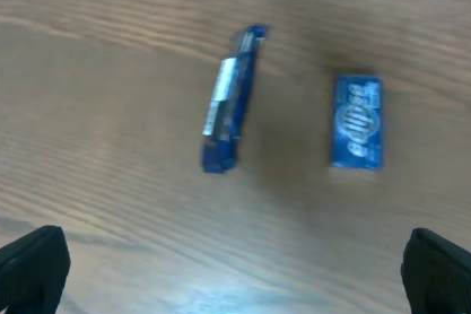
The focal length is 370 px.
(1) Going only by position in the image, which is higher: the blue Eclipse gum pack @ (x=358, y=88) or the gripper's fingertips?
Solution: the blue Eclipse gum pack @ (x=358, y=88)
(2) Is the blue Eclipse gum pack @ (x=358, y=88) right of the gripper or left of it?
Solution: right
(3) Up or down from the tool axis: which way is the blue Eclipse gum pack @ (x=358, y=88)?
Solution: down
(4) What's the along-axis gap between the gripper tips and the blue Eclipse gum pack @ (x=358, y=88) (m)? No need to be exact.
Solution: 0.22 m
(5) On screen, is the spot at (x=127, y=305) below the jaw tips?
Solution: yes
